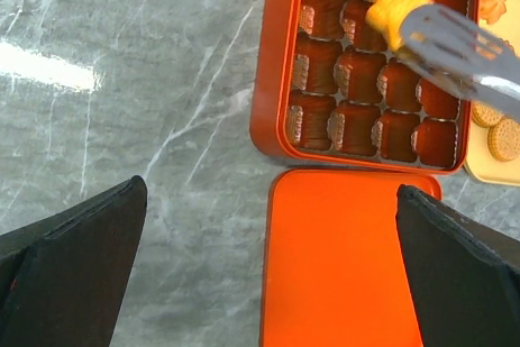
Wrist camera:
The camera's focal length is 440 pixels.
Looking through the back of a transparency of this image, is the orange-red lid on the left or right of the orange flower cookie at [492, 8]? right
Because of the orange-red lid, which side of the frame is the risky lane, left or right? right
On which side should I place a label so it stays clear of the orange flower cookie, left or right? left
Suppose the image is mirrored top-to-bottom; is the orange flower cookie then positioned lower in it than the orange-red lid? yes
